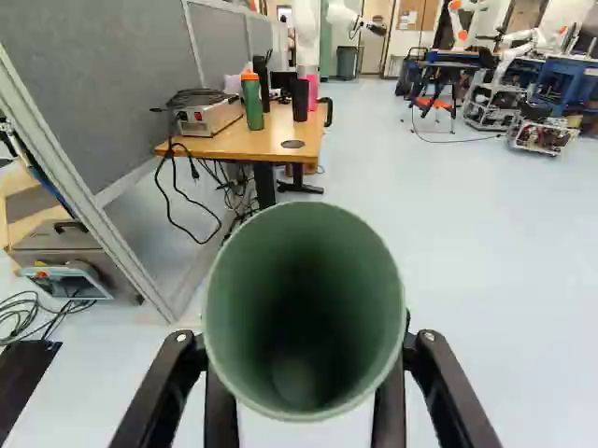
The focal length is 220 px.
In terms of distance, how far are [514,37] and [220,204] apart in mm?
4125

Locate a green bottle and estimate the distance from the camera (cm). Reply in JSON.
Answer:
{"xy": [252, 101], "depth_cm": 89.9}

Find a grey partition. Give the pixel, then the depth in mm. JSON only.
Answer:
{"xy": [103, 75], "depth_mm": 623}

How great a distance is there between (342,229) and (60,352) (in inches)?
53.50

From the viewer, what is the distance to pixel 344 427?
720mm

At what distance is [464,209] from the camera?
1.78m

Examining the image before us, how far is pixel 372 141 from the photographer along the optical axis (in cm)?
299.3

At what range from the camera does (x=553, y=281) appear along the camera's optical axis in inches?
48.49

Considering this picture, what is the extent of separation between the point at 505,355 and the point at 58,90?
5.748 feet

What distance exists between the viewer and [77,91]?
1.839 ft

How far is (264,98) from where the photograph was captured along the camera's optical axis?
118.2cm

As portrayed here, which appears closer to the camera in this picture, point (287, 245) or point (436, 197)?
point (287, 245)

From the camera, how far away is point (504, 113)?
318.9cm

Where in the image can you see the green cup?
(225,316)

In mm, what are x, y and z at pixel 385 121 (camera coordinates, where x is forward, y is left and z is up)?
(3699, -1307, 1857)

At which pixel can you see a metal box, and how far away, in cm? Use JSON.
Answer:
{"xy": [207, 117], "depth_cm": 85.1}

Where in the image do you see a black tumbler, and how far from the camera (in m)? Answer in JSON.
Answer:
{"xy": [300, 99], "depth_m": 1.019}

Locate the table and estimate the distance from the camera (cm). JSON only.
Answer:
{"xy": [230, 142], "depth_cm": 85.5}

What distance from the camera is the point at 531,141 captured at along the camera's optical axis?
8.483 feet

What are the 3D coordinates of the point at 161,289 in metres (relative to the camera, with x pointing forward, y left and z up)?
(1.032, 0.676, -0.263)

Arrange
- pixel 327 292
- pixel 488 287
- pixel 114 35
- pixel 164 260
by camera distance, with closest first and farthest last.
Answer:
pixel 327 292
pixel 114 35
pixel 164 260
pixel 488 287

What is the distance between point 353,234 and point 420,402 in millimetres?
952

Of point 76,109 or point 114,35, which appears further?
point 114,35
